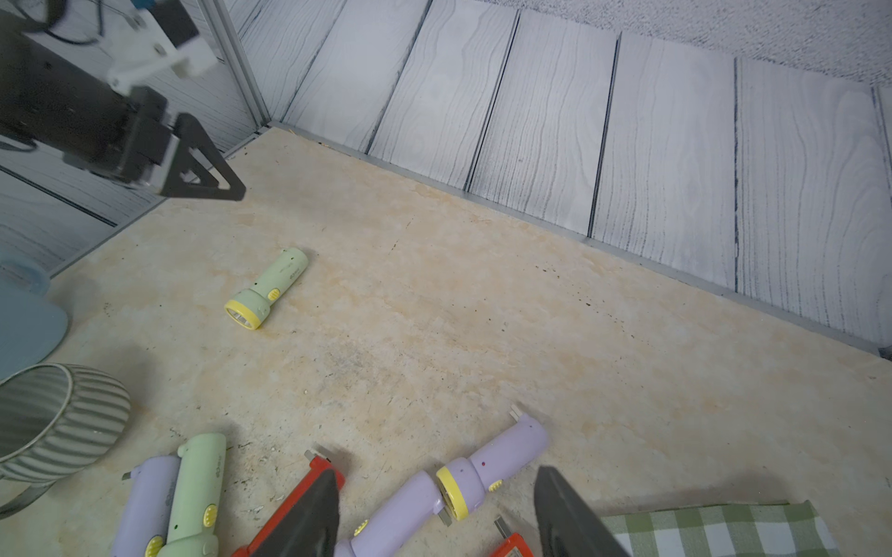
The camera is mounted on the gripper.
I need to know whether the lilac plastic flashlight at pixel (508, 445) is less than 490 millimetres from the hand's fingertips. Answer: Yes.
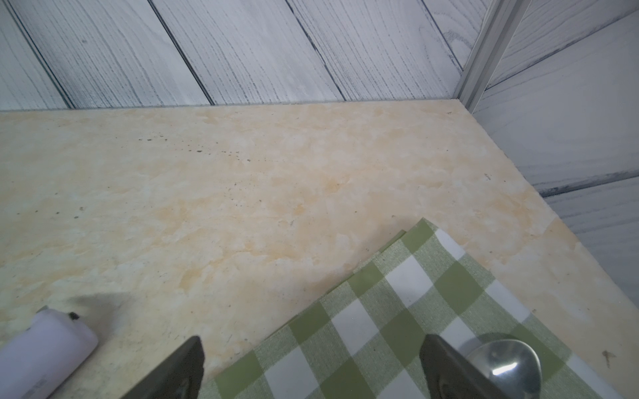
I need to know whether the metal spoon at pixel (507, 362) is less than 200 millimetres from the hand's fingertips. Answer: Yes.
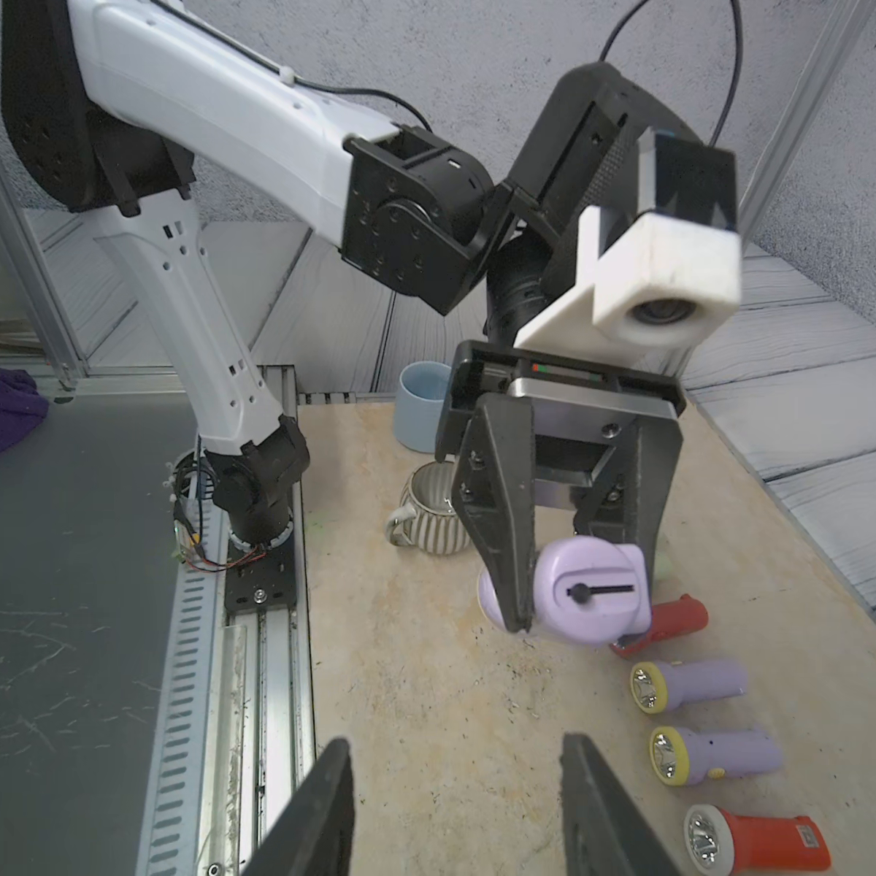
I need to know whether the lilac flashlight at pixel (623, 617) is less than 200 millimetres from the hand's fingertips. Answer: Yes.
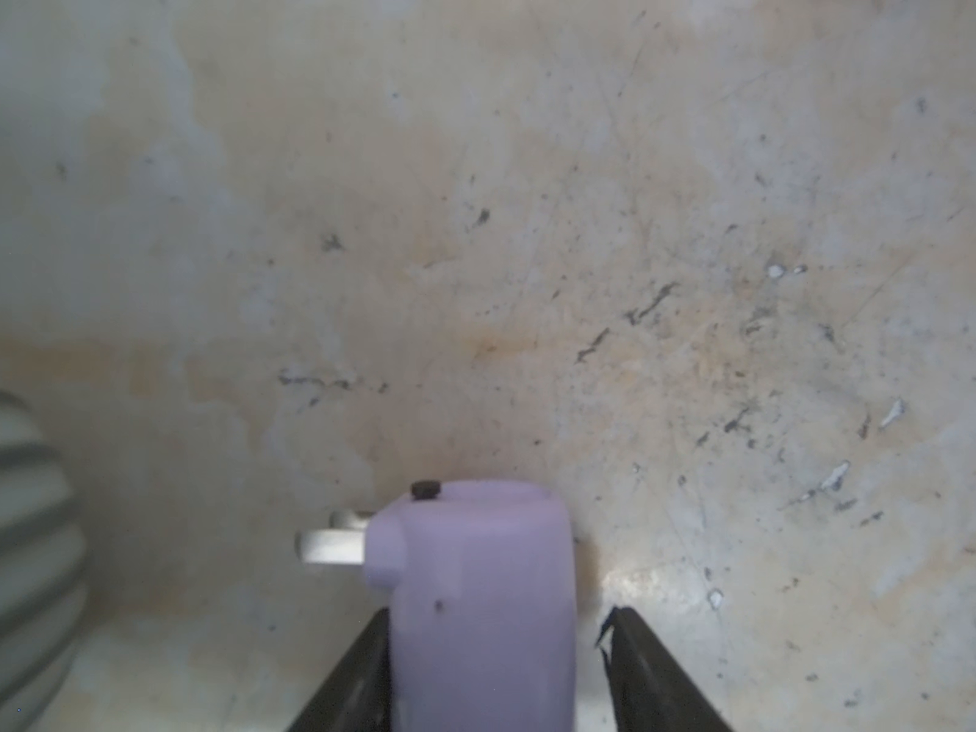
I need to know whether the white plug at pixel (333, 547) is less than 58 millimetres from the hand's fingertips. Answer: Yes.
